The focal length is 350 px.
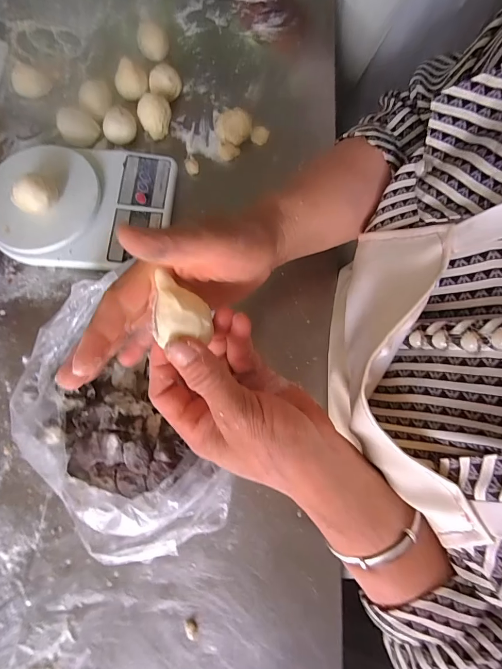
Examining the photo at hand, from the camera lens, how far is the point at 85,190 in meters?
0.384

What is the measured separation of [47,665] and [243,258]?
0.398 m

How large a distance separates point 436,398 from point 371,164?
192 mm

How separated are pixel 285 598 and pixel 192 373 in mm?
258

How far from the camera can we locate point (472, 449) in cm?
18.5

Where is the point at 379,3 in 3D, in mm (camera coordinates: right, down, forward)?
(180, -468, 474)

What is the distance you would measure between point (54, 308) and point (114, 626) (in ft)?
1.047

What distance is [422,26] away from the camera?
50.3 cm

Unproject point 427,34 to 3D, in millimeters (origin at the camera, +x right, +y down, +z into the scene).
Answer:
(265, -457, 515)

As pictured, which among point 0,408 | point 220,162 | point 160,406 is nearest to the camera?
point 160,406

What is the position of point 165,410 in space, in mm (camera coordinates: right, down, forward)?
(-61, 52, 248)

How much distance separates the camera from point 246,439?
21.7cm

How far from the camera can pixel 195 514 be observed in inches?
11.97

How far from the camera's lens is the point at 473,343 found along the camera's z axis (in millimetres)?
193

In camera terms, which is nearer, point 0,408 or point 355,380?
point 355,380

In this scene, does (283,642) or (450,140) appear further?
(283,642)

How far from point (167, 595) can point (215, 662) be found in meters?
0.068

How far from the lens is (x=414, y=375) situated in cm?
22.2

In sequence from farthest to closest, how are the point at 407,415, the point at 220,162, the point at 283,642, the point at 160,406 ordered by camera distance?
the point at 220,162
the point at 283,642
the point at 160,406
the point at 407,415

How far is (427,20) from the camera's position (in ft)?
1.624

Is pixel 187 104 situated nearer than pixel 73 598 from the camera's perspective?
No

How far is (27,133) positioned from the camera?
442 mm

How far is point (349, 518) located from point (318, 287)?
0.821ft
